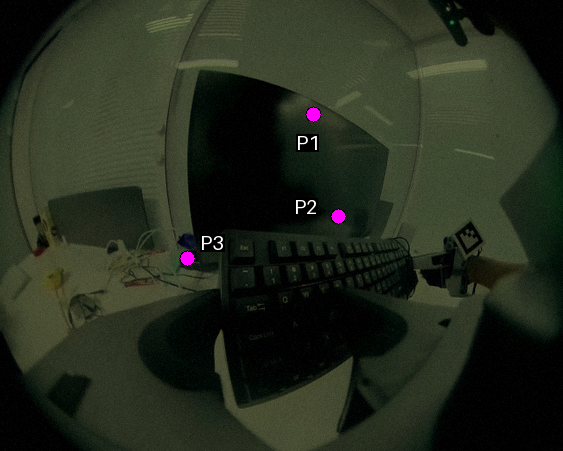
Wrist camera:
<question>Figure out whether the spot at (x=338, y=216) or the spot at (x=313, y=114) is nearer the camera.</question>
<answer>Pretty sure it's the spot at (x=313, y=114).</answer>
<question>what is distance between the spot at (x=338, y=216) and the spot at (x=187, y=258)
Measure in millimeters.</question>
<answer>Estimated: 432 mm.</answer>
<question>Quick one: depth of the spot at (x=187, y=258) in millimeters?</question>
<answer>The camera is 314 mm from the spot at (x=187, y=258).</answer>
